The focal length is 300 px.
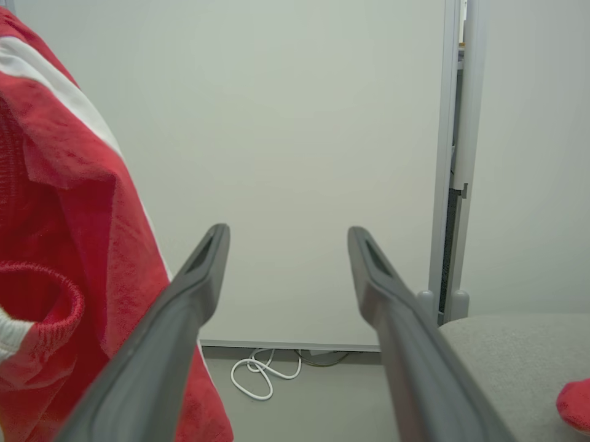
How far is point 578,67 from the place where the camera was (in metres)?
0.551

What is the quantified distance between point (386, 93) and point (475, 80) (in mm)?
172

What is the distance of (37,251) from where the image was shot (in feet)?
0.466

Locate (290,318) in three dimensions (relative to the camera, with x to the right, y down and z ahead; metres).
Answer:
(-0.013, 0.258, 0.792)

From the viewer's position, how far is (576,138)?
23.13 inches

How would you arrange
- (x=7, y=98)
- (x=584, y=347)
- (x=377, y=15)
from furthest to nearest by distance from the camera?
1. (x=377, y=15)
2. (x=584, y=347)
3. (x=7, y=98)

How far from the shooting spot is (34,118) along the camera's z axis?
116 mm

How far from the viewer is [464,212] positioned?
2.173ft

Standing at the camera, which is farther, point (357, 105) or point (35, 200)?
point (357, 105)

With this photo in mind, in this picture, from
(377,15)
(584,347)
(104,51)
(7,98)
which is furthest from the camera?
(104,51)

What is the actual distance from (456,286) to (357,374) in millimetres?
344

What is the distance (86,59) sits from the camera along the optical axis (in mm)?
659

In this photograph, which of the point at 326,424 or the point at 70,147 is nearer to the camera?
the point at 70,147

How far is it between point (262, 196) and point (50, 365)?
1.912 ft

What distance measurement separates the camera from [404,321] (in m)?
0.071

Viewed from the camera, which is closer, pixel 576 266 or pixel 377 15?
pixel 377 15

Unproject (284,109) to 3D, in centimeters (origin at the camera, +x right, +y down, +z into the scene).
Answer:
(-2.4, -23.9, 64.3)

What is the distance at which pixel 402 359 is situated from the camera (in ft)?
0.211

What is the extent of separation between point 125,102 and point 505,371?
842mm

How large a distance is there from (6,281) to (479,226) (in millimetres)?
763

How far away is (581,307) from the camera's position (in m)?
0.691

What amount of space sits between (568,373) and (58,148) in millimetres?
479

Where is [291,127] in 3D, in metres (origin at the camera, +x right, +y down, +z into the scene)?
(-0.008, -0.203, 0.652)
